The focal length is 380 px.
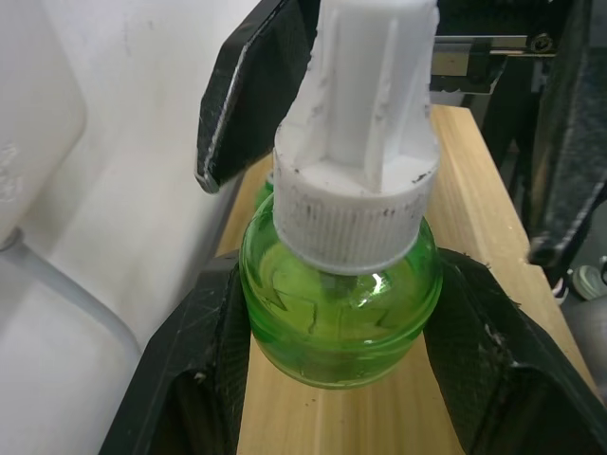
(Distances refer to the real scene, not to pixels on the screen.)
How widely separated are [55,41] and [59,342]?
0.419 ft

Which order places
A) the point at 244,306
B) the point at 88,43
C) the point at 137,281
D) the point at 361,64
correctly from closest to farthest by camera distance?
the point at 361,64 → the point at 244,306 → the point at 88,43 → the point at 137,281

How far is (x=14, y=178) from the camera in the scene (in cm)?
10.0

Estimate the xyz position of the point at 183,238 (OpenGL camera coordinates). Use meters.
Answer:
(-0.093, -0.012, -0.299)

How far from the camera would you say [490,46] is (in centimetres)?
9.8

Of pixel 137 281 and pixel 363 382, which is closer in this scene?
pixel 363 382

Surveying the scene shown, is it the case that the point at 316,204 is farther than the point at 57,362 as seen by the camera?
No

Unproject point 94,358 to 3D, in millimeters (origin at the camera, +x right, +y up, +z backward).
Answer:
(-106, -70, -193)

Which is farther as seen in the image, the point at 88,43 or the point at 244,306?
the point at 88,43

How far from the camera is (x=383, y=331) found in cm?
6.8

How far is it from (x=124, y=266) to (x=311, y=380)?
6.82 inches

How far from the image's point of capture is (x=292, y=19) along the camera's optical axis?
91mm

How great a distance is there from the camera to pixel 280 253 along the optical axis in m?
0.067

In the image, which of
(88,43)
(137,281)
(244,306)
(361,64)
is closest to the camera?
(361,64)

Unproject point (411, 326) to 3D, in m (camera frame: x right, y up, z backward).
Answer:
(0.021, -0.019, -0.070)

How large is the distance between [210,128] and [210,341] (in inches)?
1.52

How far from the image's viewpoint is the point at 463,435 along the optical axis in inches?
2.65

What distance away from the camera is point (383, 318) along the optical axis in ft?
0.221

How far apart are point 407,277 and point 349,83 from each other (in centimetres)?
3.6

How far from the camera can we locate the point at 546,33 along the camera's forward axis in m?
0.093

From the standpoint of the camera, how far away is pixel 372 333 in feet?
0.222

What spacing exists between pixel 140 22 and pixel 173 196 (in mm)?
113

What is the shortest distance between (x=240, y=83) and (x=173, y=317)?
0.153 feet
